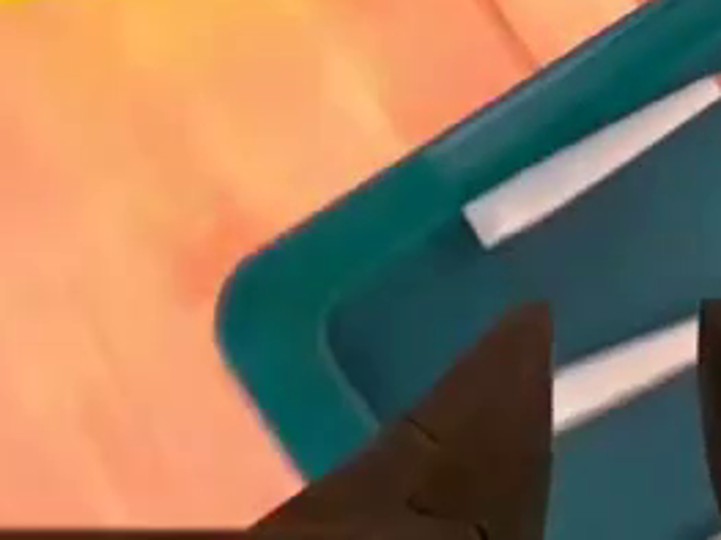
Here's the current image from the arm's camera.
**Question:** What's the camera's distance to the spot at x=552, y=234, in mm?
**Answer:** 271 mm

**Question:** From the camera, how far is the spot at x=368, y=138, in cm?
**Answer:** 28.3 cm

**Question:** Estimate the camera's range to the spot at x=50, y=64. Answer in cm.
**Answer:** 29.9 cm

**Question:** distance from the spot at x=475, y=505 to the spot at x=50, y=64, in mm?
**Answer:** 270 mm

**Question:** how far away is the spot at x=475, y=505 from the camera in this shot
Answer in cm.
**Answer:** 6.2 cm

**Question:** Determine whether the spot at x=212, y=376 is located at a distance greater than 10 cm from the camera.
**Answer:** yes

